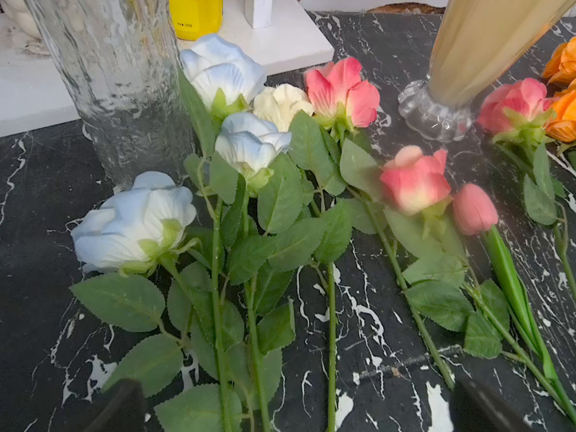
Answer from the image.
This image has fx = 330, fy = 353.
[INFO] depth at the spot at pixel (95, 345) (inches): 9
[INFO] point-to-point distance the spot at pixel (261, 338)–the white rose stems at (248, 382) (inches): 1
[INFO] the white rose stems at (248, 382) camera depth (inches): 9
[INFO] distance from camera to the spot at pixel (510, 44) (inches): 11
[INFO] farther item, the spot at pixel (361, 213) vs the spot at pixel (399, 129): spot at pixel (399, 129)
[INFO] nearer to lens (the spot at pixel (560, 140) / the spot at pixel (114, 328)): spot at pixel (114, 328)
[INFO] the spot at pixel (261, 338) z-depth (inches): 10
